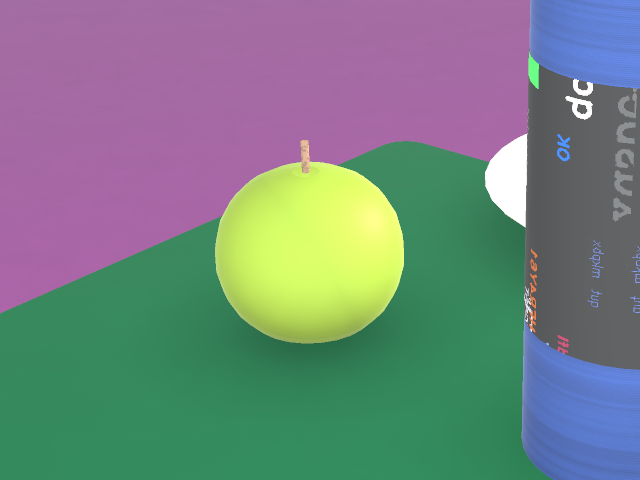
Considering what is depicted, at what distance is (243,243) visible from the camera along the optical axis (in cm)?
46.4

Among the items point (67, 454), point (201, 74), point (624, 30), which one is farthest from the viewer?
point (201, 74)

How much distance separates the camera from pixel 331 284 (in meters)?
0.458

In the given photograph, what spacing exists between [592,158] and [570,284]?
0.036 m

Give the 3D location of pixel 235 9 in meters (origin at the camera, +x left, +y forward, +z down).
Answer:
(0.191, 3.433, -0.520)

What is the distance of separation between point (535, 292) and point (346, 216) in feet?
0.266

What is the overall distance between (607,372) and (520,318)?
0.363 ft

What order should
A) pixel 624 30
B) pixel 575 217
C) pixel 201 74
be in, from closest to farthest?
pixel 624 30, pixel 575 217, pixel 201 74

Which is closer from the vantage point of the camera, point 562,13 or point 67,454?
point 562,13

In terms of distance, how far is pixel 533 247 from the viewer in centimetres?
39.6

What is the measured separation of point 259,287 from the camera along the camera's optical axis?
46.2cm

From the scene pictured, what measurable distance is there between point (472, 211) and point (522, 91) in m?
2.313

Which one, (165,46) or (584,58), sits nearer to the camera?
(584,58)

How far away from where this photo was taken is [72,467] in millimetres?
428

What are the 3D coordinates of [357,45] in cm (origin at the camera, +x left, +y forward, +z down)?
(-7.8, 315.3, -40.3)

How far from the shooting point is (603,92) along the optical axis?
359 millimetres

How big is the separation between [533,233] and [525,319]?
0.029 meters

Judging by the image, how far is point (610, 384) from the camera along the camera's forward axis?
39.0 centimetres

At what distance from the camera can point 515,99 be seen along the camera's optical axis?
2.815 meters

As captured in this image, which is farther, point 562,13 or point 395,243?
point 395,243

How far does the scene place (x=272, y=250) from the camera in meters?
0.458

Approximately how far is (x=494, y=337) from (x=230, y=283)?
8.7cm

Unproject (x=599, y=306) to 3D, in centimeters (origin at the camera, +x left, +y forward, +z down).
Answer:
(-7.0, 38.2, 1.7)
